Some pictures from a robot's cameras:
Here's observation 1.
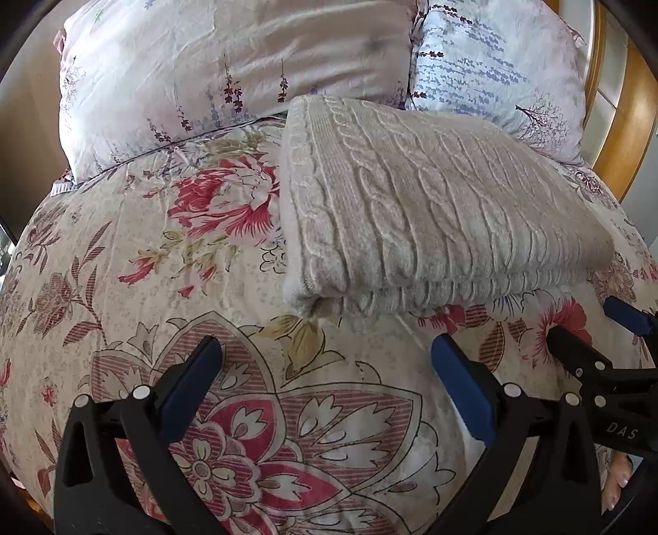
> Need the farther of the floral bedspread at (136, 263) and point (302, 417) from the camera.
floral bedspread at (136, 263)
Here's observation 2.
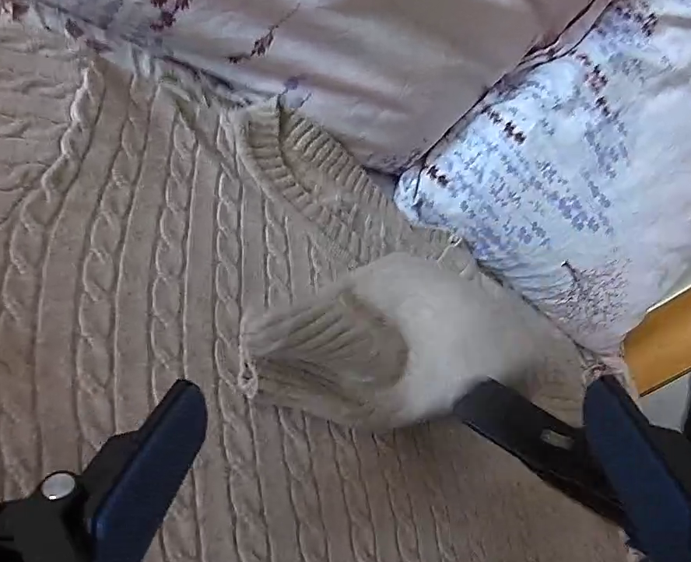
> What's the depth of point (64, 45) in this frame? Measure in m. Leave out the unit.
0.182
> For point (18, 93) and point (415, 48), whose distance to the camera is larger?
point (415, 48)
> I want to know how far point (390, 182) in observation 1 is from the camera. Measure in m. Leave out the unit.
0.112
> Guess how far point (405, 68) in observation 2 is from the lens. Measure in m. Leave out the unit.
0.271
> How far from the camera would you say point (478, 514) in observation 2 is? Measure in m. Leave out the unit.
0.241
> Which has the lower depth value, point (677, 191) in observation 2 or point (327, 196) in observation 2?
point (327, 196) in observation 2
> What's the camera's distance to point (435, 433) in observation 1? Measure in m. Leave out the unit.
0.087
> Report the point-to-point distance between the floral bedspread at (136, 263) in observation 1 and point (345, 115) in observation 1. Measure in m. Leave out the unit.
0.185
